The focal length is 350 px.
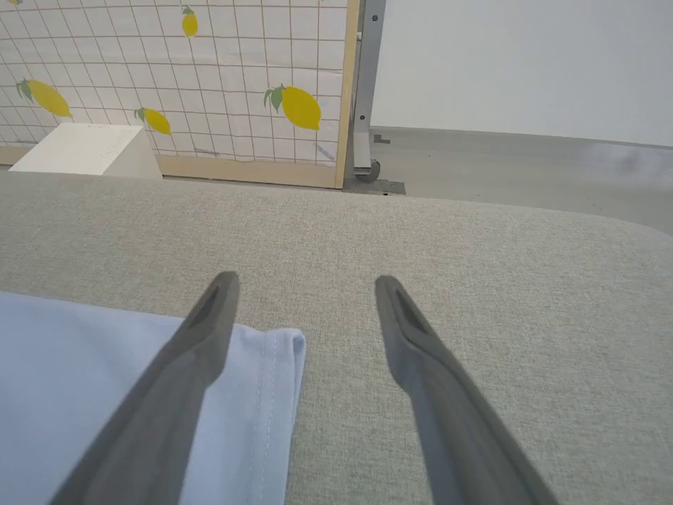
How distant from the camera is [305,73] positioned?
2.210ft

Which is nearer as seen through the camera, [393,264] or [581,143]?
[393,264]

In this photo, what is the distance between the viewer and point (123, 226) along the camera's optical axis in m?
0.25

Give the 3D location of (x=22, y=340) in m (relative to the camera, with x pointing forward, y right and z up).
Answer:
(0.175, -0.179, -0.051)

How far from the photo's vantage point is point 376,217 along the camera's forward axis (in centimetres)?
28.5

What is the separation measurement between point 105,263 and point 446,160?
0.89 metres

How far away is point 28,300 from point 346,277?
0.20 meters

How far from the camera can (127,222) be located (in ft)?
0.82

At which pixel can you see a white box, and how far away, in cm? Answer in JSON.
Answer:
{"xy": [87, 149], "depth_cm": 70.5}

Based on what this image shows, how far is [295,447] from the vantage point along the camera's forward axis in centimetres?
15.7

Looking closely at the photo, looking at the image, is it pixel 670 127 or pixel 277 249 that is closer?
pixel 277 249

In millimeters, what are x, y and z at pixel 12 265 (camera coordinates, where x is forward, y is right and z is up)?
(211, -223, -9)

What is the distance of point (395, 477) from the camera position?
0.503ft

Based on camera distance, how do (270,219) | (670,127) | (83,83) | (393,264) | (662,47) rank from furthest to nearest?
(670,127) → (662,47) → (83,83) → (270,219) → (393,264)

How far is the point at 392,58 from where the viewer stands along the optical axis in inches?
32.30

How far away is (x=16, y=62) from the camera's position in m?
0.66

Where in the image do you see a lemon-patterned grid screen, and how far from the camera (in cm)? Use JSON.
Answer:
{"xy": [125, 64], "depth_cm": 66.8}

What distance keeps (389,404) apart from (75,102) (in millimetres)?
944

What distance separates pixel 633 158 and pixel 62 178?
1243 mm
